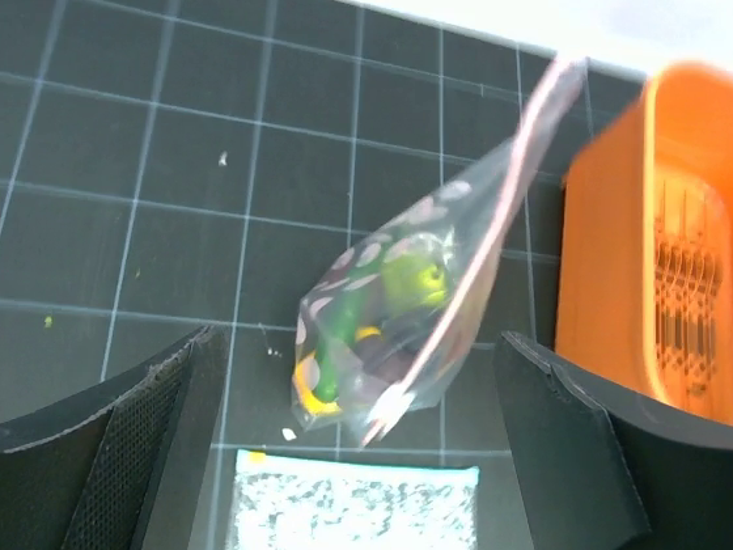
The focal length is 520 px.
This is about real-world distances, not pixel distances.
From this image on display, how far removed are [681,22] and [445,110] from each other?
0.35 metres

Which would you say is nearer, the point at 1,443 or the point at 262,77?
the point at 1,443

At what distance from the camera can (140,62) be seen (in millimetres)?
526

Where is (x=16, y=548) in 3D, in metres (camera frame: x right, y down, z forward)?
(-0.042, 0.033, 0.061)

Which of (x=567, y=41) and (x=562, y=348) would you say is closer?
(x=562, y=348)

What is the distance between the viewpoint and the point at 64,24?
516 millimetres

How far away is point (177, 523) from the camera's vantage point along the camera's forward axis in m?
0.11

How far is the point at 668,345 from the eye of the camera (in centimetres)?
57.8

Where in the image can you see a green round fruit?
(418, 278)

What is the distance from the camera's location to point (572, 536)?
3.70 inches

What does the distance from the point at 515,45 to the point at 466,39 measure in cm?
7.2

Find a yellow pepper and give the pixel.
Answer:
(309, 398)

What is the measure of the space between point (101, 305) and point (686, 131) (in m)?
0.65

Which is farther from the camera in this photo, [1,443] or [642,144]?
[642,144]

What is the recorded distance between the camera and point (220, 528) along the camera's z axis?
421 mm

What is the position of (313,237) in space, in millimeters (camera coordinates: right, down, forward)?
(-53, -37, 520)

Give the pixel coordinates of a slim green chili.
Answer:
[330, 359]

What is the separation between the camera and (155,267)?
1.541ft

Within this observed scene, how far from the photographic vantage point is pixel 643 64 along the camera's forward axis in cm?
73.4

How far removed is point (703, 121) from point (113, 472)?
674 millimetres
